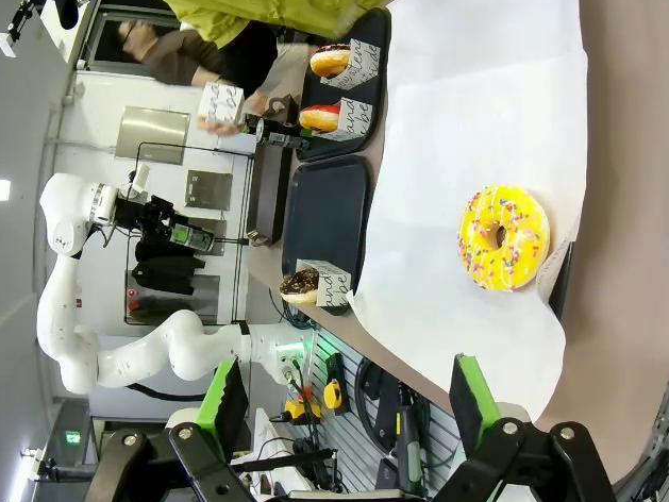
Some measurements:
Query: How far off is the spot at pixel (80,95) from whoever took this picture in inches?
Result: Approximately 117.2 inches.
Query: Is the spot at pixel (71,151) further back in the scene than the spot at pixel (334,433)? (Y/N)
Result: Y.
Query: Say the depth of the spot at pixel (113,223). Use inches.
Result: Approximately 28.6 inches.
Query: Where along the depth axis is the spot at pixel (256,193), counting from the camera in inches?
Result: Approximately 45.6 inches.
